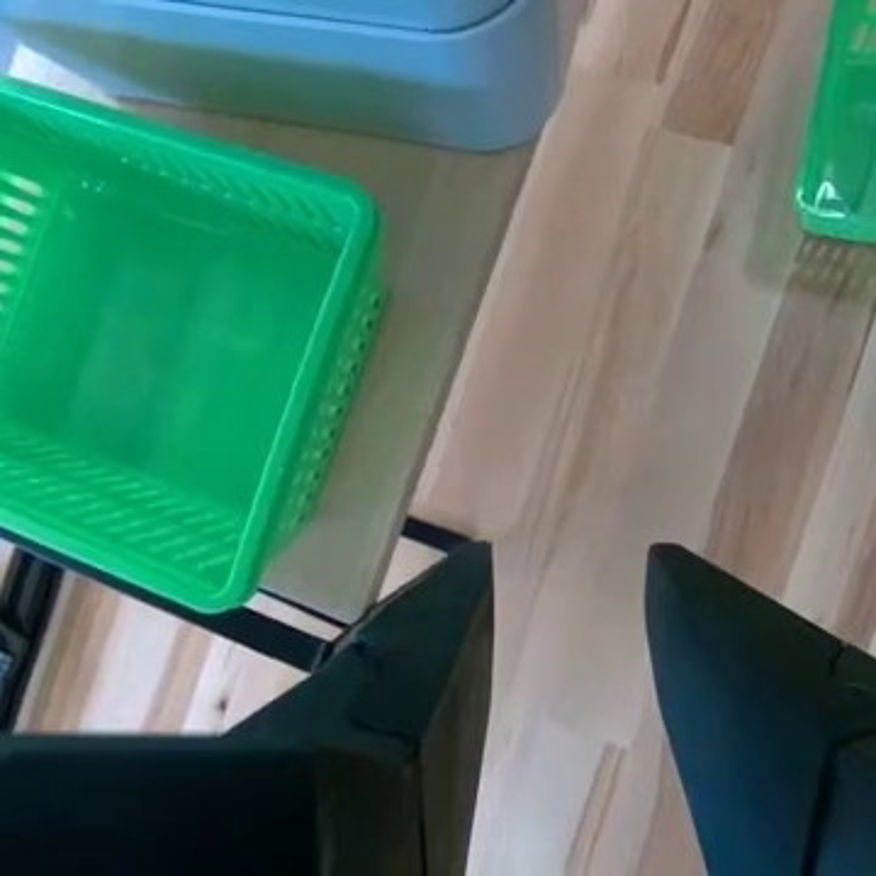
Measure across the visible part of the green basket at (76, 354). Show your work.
Real size ≈ 11.6 cm
Edges: (13, 533), (157, 125)
Size in the image = sqrt((157 - 13)^2 + (533 - 125)^2) = 433 px
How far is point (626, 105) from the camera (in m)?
0.401
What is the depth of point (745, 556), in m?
0.379
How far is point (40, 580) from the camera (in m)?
0.428
